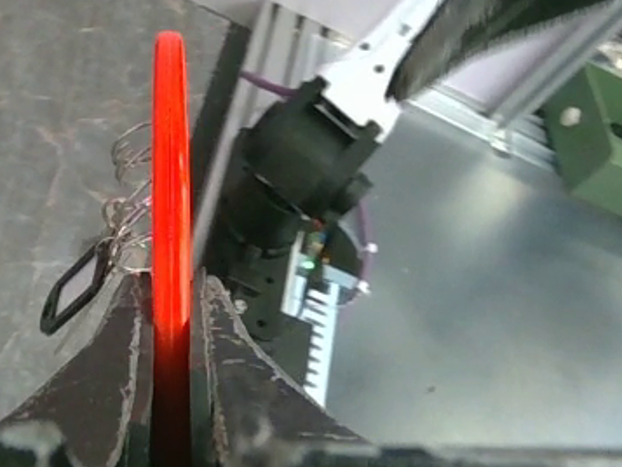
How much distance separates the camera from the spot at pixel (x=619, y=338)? Its depth is about 77.4 cm.
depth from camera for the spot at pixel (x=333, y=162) 50.4 cm.
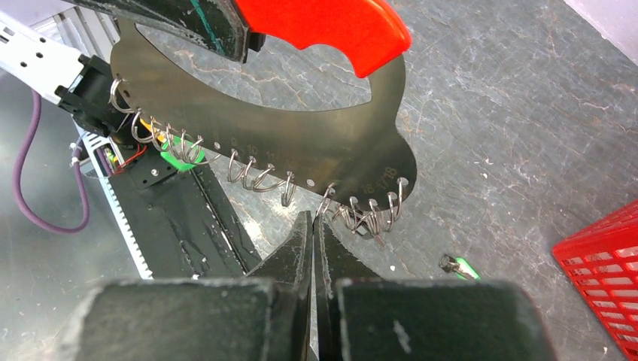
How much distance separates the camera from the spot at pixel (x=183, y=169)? Its depth is about 50.3 cm.
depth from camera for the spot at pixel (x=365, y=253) 46.1 cm.
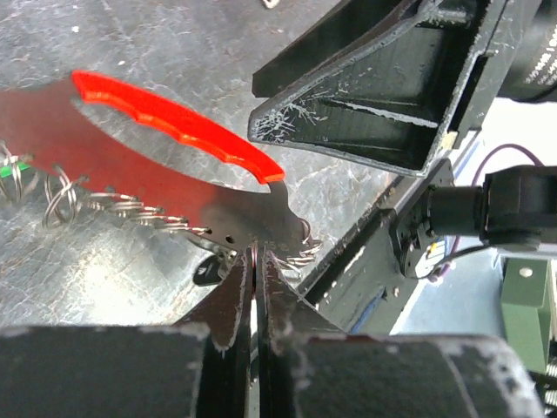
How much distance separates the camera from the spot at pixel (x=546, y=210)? Its depth is about 38.1 cm.
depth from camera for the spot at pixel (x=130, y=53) 20.2 cm.
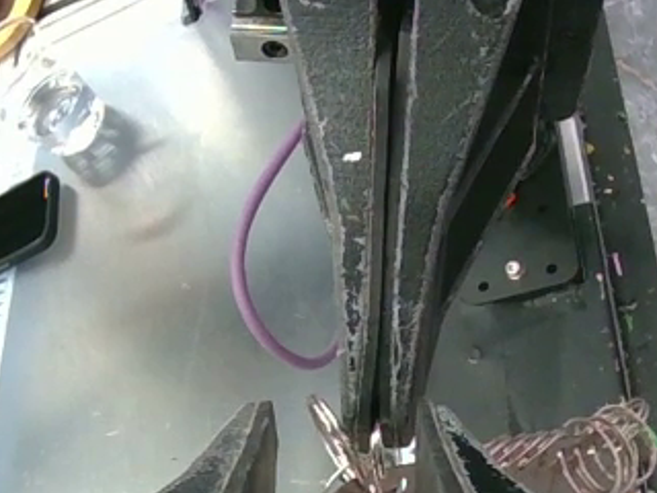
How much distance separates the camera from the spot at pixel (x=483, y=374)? Its depth is about 48.3 cm.
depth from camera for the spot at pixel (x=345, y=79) 14.2 cm.
